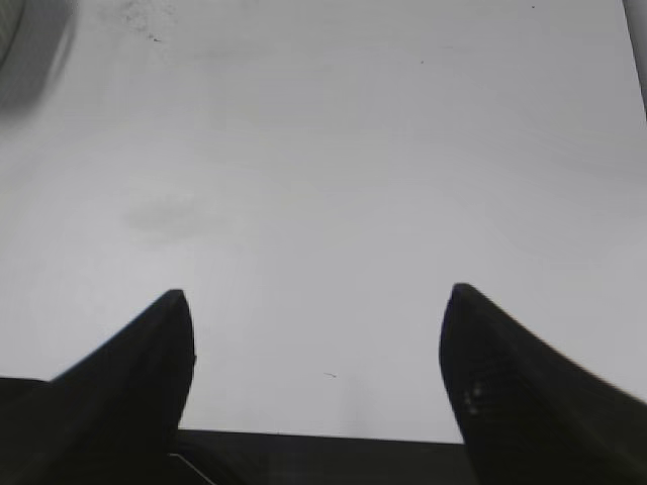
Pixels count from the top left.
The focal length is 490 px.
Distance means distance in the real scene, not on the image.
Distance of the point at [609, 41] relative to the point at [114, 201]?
42.0 cm
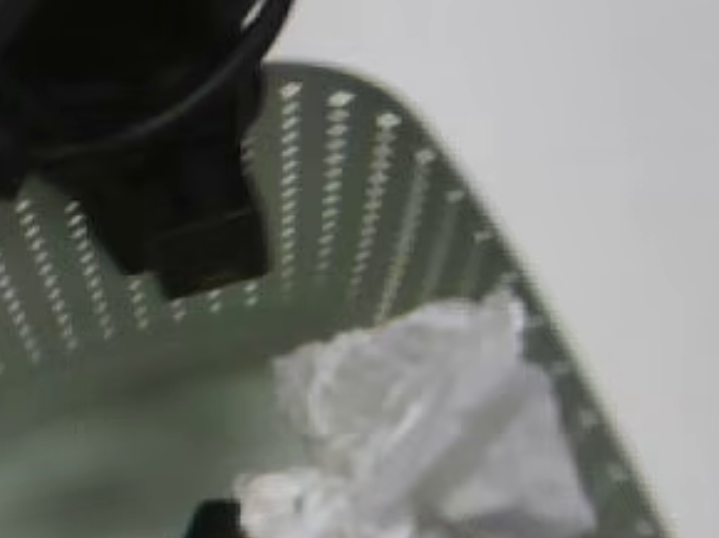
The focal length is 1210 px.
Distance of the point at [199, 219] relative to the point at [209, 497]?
13.3 cm
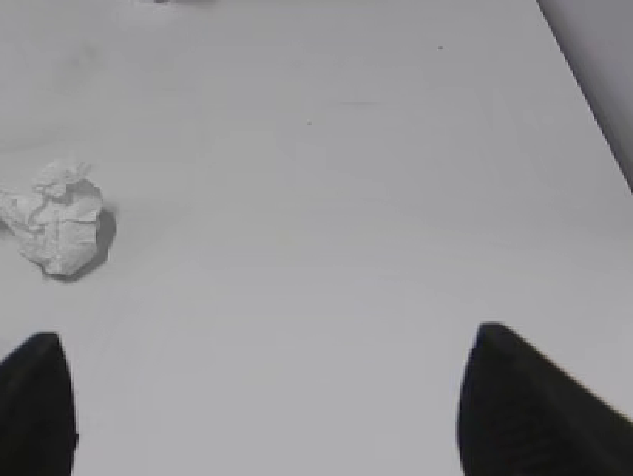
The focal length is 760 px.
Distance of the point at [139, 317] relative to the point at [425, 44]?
27.7 cm
